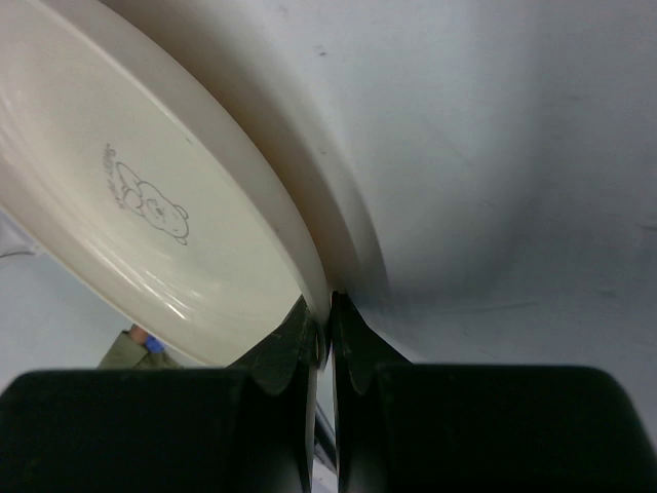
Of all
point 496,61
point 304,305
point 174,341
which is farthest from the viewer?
point 174,341

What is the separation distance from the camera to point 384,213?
0.103m

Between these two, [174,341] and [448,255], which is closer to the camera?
[448,255]

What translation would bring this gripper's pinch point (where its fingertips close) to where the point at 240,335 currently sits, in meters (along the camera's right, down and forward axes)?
(-0.042, 0.025, 0.054)

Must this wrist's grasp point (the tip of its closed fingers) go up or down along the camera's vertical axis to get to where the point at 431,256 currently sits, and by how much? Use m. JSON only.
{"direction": "up", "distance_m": 0.018}

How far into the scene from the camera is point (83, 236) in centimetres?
21.2

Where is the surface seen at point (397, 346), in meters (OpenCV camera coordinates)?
(0.027, 0.038, 0.149)

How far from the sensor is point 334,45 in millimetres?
80

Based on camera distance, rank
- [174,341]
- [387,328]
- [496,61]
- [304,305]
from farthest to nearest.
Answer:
[174,341], [387,328], [304,305], [496,61]

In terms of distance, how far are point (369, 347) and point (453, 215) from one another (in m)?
0.035

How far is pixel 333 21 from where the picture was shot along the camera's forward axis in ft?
0.252

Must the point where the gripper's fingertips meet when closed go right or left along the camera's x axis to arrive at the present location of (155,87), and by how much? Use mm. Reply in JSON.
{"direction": "left", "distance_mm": 37}

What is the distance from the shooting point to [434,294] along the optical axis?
114 millimetres

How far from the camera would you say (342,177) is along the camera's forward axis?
105mm

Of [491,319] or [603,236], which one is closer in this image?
[603,236]

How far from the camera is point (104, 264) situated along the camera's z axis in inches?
8.51

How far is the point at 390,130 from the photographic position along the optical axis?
3.37 inches

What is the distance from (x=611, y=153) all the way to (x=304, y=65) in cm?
6.1

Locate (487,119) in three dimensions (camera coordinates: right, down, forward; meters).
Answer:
(0.028, -0.022, 0.071)

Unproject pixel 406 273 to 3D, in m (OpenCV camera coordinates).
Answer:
(0.023, 0.008, 0.116)

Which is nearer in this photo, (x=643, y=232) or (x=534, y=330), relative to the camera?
(x=643, y=232)

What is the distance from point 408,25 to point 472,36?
0.012 m

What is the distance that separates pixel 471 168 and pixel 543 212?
1.6cm

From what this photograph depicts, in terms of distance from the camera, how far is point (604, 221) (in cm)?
6.9

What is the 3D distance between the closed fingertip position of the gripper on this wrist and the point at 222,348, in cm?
9.0

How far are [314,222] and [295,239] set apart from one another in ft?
0.058

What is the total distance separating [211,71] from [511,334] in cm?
10.5
